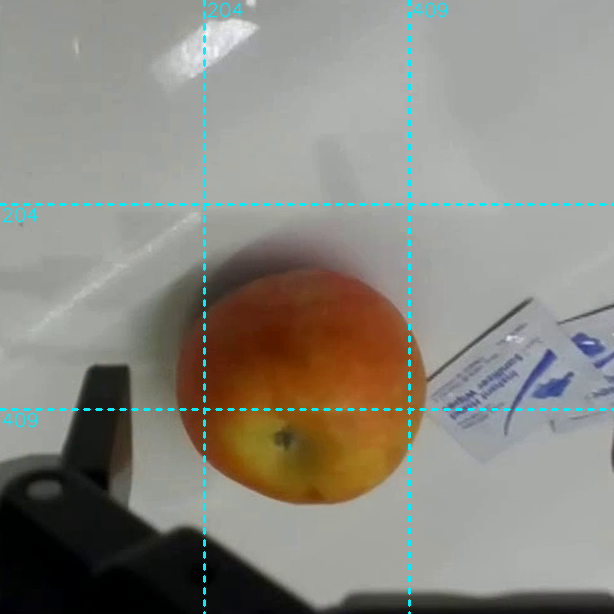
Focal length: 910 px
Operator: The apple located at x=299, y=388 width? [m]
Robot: 0.075 m.
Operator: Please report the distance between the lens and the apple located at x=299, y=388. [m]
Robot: 0.258 m.
